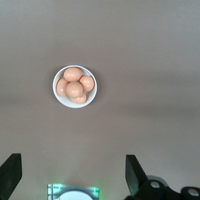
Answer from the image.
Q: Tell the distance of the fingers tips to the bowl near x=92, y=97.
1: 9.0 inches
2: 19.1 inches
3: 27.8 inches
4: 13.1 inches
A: 4
